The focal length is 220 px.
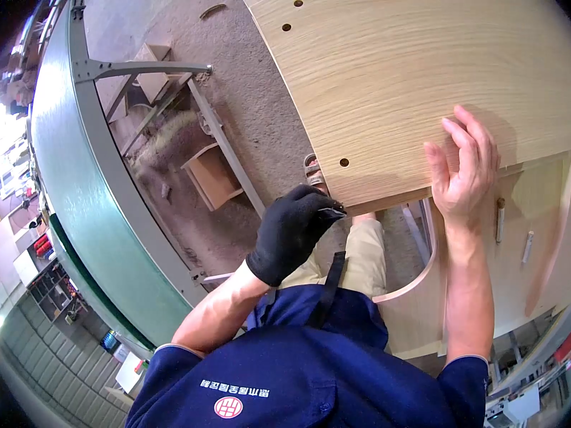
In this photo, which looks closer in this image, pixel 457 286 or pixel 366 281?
pixel 457 286

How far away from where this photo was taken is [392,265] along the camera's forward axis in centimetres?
125.5

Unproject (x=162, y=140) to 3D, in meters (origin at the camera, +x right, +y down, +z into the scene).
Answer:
(-0.875, -0.520, 1.322)

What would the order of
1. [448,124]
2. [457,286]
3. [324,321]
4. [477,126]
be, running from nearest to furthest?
[477,126] < [448,124] < [457,286] < [324,321]

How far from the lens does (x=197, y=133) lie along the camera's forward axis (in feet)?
4.10

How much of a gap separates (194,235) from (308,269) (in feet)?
4.38

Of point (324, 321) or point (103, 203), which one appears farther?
point (103, 203)

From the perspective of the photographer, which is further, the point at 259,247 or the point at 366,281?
the point at 366,281

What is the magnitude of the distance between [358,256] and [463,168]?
0.44m

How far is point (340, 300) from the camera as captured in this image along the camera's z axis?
1.485ft

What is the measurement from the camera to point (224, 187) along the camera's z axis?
1.19 m

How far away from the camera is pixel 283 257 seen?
0.26m

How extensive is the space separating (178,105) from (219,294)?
4.419ft

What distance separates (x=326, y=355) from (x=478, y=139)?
327mm

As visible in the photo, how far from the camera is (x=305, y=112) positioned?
0.25m

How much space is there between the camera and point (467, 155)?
0.17 metres

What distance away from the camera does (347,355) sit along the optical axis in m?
0.24

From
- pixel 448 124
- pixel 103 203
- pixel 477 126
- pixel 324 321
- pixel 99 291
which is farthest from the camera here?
pixel 99 291

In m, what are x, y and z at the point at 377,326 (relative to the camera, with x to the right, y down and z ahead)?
(0.198, 0.245, 0.404)

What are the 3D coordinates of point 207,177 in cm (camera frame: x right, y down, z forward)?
(-42.8, -19.8, 113.6)

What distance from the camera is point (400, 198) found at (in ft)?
0.93

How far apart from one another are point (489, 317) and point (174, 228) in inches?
77.55

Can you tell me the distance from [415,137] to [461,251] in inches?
6.57
